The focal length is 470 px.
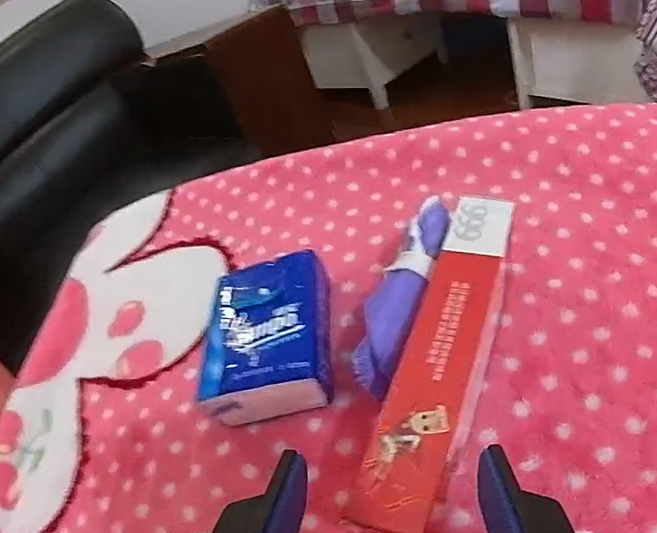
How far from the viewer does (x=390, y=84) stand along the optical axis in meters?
1.646

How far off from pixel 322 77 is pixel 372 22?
0.298 meters

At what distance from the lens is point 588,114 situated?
0.248 metres

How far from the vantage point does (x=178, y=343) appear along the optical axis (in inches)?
9.75

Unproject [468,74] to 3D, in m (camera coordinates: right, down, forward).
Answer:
(0.489, -0.725, 1.580)

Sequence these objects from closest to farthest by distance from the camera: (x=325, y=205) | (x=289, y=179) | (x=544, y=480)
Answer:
1. (x=544, y=480)
2. (x=325, y=205)
3. (x=289, y=179)

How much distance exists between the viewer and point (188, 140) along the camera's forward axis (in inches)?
35.52

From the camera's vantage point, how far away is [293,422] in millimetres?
186

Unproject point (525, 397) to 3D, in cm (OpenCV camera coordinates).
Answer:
(7.3, 4.8, 15.8)

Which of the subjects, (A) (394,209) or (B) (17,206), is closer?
(A) (394,209)

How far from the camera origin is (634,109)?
240mm

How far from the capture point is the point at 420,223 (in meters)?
0.194

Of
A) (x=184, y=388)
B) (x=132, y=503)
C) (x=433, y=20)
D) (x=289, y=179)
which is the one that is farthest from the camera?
(x=433, y=20)

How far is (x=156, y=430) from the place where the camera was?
0.209 metres

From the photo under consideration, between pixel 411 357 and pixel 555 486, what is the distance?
0.220ft

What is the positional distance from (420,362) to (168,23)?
60.58 inches

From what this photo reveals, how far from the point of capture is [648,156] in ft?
0.699

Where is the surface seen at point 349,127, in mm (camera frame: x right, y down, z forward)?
(60, -465, 1512)

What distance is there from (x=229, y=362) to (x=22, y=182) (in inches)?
39.39

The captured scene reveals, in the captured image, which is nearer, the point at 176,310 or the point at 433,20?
the point at 176,310

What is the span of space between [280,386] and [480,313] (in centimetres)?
8.0

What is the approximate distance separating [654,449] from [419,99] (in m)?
1.550

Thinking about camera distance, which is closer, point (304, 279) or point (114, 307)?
point (304, 279)
